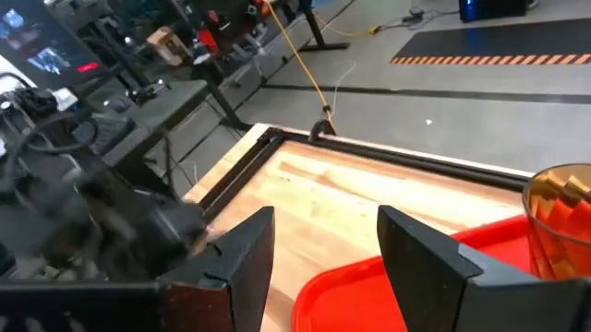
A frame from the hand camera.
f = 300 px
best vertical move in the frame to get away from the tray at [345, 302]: up
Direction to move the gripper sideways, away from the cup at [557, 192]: left.
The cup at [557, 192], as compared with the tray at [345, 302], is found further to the right in the image.
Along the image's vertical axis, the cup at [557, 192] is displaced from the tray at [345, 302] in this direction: up.
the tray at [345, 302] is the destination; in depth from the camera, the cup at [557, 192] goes farther
